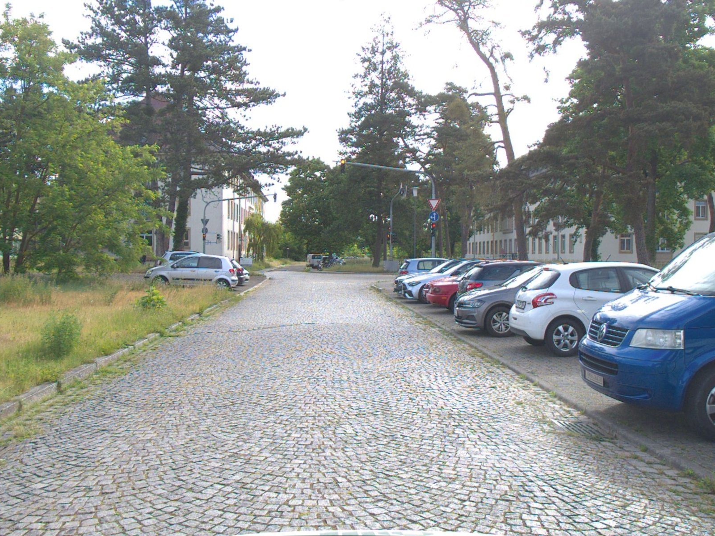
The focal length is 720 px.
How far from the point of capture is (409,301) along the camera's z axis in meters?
25.9

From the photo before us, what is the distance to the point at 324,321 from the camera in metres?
16.9

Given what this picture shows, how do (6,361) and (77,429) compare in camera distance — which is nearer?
(77,429)

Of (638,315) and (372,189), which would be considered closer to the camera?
(638,315)

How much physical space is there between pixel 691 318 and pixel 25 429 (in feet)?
20.3

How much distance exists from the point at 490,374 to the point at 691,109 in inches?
894

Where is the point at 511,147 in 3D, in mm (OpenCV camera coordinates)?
(10301, -7689, 48596)

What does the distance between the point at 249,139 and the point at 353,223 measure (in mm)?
22155

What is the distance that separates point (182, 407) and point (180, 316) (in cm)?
952

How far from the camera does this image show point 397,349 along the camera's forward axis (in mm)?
12257

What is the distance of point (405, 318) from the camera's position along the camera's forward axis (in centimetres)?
1876

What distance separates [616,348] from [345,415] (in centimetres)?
272

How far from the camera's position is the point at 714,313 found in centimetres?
660

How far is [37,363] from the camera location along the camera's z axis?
30.0 feet

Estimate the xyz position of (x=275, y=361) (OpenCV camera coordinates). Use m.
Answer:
(-1.19, 1.30, 10.48)

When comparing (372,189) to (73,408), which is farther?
(372,189)

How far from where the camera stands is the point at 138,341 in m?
12.7

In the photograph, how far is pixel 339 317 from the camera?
1822 cm

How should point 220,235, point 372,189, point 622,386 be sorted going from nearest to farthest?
point 622,386
point 220,235
point 372,189

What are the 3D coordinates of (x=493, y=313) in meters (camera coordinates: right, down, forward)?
(2.77, 0.90, 14.85)

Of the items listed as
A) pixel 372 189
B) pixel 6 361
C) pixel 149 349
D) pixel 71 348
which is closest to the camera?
pixel 6 361

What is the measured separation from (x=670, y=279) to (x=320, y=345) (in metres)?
5.97

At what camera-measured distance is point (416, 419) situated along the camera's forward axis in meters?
6.99
